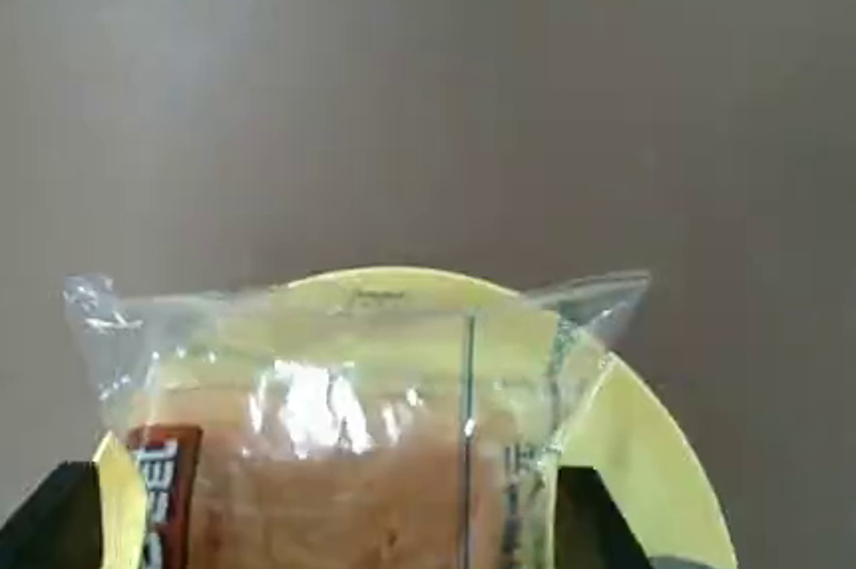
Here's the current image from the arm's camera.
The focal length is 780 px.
shift to point the gripper at the bread pack seen at 329,514 ... Left by 0.0 cm and down by 0.4 cm.
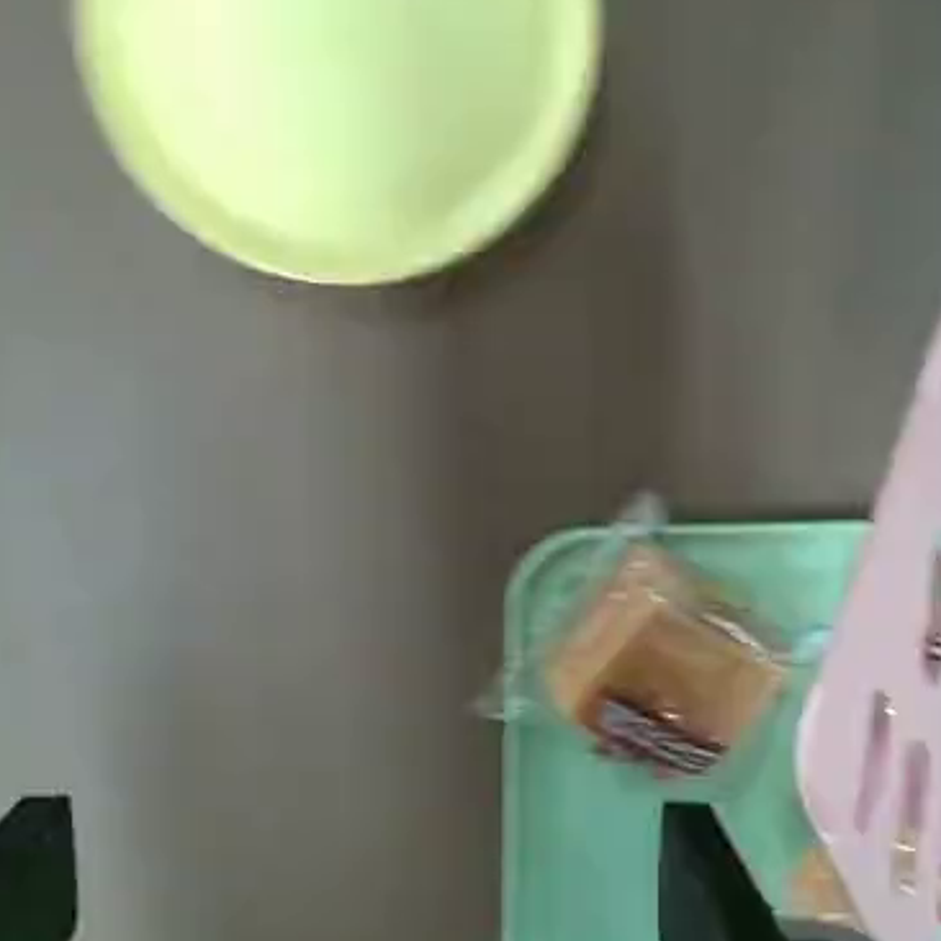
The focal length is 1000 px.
shift to point the gripper at the yellow plate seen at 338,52 ... Left by 2.9 cm and up by 18.7 cm.
